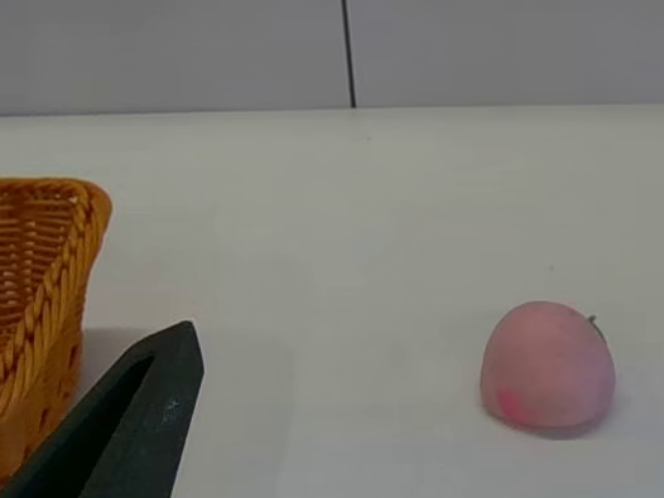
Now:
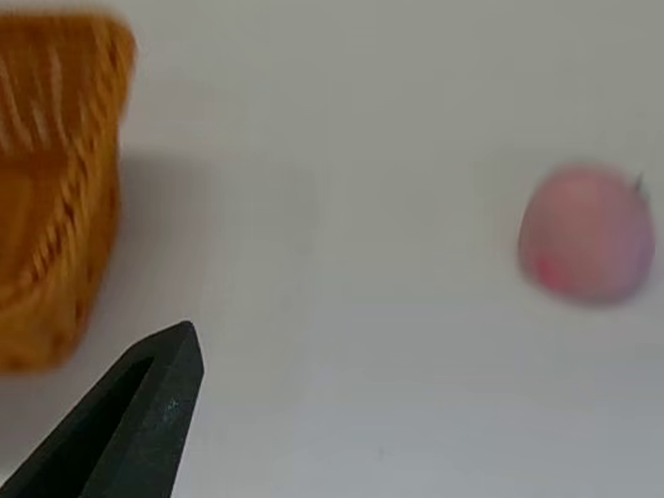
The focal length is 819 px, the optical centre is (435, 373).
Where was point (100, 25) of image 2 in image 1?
[80, 187]
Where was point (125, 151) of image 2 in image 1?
[90, 318]
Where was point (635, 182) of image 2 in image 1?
[590, 318]
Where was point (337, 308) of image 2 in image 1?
[298, 447]
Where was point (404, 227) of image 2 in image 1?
[366, 374]
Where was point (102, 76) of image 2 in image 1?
[77, 231]
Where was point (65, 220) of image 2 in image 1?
[24, 344]
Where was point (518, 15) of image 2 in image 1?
[471, 202]
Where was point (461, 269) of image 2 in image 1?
[424, 409]
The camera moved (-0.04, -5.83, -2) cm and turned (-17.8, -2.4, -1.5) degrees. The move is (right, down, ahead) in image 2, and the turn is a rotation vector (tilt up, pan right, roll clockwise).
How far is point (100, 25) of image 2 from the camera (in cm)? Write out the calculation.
In image 1: (80, 187)
Lens distortion: small
Without the rotation = (80, 187) rotated by (17.8, 2.4, 1.5) degrees = (85, -115)
Parallax in y = -115 − 25 = -140 px
Pixels from centre = -115 − 373 = -488 px
Depth = (focal length × move down − pixels from centre × move ahead) / parallax = (819 × (-5.83) − (-488) × (-2)) / (-140) = (-4774.77 − 976) / (-140) = -5750.77 / (-140) = 41.1 cm
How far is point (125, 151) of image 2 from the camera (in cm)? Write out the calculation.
In image 1: (90, 318)
Lens distortion: small
Without the rotation = (90, 318) rotated by (17.8, 2.4, 1.5) degrees = (111, 42)
Parallax in y = 42 − 151 = -109 px
Pixels from centre = 42 − 373 = -331 px
Depth = (focal length × move down − pixels from centre × move ahead) / parallax = (819 × (-5.83) − (-331) × (-2)) / (-109) = (-4774.77 − 662) / (-109) = -5436.77 / (-109) = 49.9 cm
